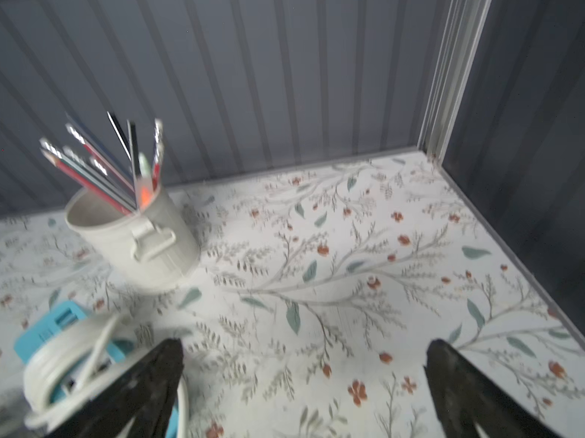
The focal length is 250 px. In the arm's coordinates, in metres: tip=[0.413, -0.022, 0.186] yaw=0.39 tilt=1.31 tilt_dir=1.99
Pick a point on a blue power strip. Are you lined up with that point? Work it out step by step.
Blue power strip: pixel (67, 313)
Going straight down, the gripper lands at: (328, 437)
Error right in the picture ≈ -0.233 m
Error up in the picture ≈ 0.074 m
Picture right, in the arm's axes = (cos(yaw), sin(yaw)) = (cos(0.39), sin(0.39)) = (0.925, 0.380)
Picture up, in the arm's axes = (-sin(yaw), cos(yaw)) = (-0.380, 0.925)
Move = error right · picture right + error up · picture up = -0.233 · (0.925, 0.380) + 0.074 · (-0.380, 0.925) = (-0.244, -0.020) m
Goal = tip + move = (0.413, -0.022) + (-0.244, -0.020) = (0.169, -0.042) m
Distance to move = √((-0.244)² + (-0.020)²) = 0.245 m
Lined up (within 0.02 m)? 0.245 ≥ 0.02, so no
